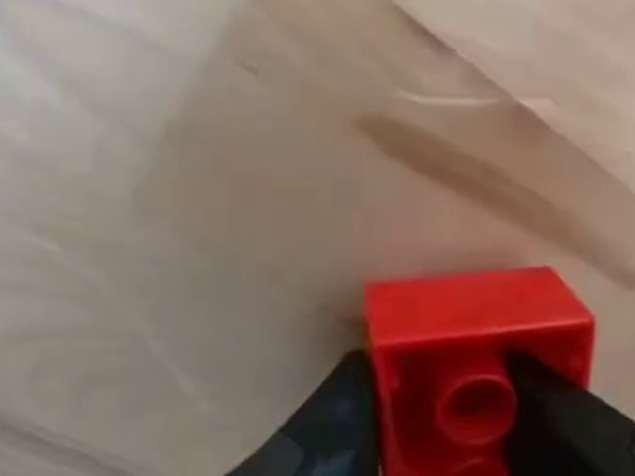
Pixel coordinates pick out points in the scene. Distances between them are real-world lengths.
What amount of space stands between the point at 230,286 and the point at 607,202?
6.4cm

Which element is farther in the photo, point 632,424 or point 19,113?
point 19,113

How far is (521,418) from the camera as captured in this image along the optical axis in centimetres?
8.5

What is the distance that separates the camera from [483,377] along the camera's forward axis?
0.08m

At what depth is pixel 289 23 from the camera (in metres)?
0.09

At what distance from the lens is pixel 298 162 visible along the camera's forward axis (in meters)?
0.10

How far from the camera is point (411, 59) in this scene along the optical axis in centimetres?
9.0

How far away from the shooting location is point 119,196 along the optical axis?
9.6cm

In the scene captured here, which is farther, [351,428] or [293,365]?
[293,365]

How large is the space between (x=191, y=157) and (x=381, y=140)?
1.12 inches

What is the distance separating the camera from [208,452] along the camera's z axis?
11.4cm

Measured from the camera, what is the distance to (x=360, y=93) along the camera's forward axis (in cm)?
9.1

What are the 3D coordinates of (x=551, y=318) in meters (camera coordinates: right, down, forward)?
(0.034, 0.012, 0.084)

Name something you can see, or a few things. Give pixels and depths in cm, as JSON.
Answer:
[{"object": "red block", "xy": [472, 407], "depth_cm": 8.7}]

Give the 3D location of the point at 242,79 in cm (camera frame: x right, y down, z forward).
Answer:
(-1.0, -2.2, 9.0)

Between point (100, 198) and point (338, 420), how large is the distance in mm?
50
